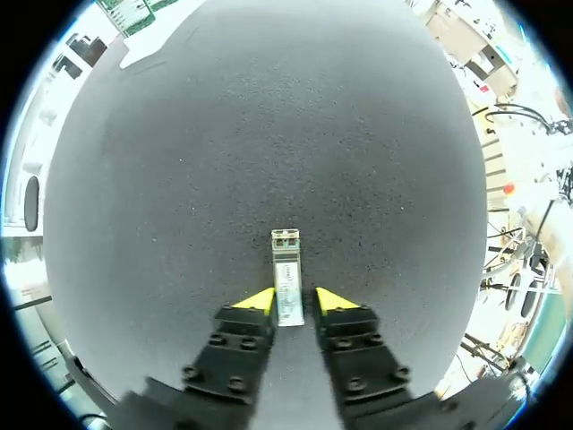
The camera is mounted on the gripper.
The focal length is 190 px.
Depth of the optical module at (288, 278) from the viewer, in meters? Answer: Around 0.099 m.
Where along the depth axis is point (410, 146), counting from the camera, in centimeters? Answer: Around 11.0 cm.
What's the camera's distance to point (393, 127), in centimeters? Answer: Around 11.0 cm.
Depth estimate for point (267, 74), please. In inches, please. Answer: Around 4.2 in.
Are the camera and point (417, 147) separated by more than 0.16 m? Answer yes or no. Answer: No.
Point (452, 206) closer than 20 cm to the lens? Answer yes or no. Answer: Yes.
